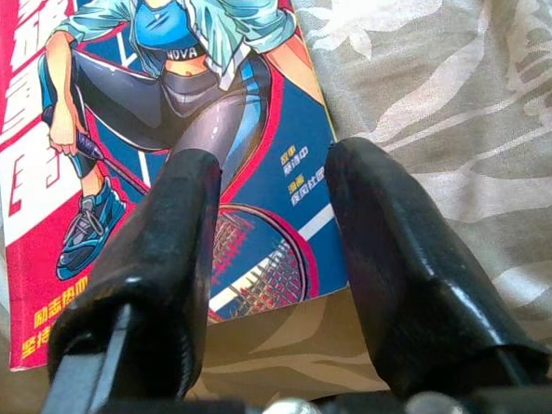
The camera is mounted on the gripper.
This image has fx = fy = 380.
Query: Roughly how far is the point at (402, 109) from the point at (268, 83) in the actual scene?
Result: 0.049 meters
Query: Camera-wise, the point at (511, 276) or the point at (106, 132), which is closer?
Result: the point at (511, 276)
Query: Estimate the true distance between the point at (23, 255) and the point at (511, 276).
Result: 0.188 meters
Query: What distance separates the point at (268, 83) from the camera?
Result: 0.137 meters
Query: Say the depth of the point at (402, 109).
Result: 0.127 meters
